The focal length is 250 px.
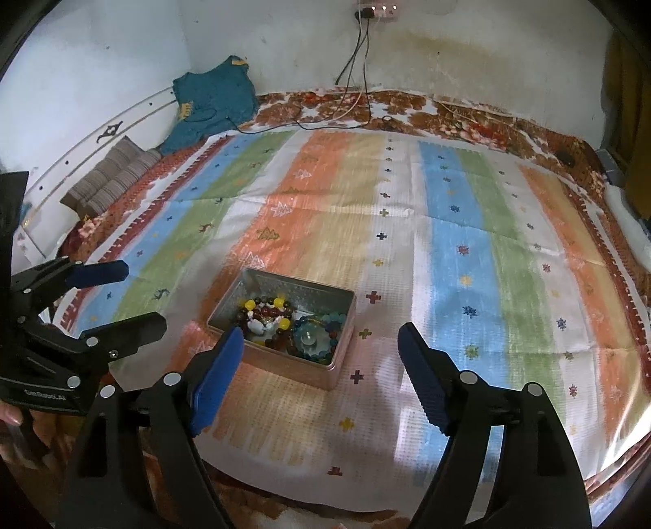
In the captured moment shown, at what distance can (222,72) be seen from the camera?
0.86 m

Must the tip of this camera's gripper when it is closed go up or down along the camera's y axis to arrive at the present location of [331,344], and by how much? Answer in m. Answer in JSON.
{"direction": "down", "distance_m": 0.052}

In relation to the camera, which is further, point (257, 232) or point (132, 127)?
point (132, 127)

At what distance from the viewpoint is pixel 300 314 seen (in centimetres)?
31.4

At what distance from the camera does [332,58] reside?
80.0cm

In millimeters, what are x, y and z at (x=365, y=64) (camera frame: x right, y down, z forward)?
(170, -840, 783)

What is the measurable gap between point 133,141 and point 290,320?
107.4 cm

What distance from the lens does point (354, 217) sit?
43.3 cm

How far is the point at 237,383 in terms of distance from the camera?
0.25m

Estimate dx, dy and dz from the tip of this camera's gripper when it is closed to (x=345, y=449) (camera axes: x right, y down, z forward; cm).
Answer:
(1.9, 14.1, 6.5)

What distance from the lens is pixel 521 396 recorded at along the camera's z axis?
2.47 inches

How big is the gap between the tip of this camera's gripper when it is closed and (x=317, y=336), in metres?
0.16

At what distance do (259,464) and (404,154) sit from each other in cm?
68.6

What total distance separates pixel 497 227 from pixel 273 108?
92.4cm

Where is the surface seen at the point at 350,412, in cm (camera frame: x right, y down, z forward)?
(2.6, 15.0, 22.4)

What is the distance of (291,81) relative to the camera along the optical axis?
3.036 feet

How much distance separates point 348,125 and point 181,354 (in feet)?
2.58

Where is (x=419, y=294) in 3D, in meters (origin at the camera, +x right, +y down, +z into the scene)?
(0.128, 0.039, 0.321)

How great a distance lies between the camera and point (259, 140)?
2.323 feet

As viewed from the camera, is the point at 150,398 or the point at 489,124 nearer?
the point at 150,398

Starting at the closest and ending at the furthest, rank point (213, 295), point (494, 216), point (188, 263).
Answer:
point (213, 295), point (188, 263), point (494, 216)

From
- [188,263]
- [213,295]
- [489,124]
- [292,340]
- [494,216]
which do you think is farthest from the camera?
[489,124]

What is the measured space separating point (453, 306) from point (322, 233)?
0.24 metres

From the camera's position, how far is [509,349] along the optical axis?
25.1 centimetres

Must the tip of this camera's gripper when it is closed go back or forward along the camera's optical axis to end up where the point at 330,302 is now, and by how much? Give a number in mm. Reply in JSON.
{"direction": "forward", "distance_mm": 155}

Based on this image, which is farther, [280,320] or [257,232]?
[257,232]

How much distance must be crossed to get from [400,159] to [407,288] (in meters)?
0.39
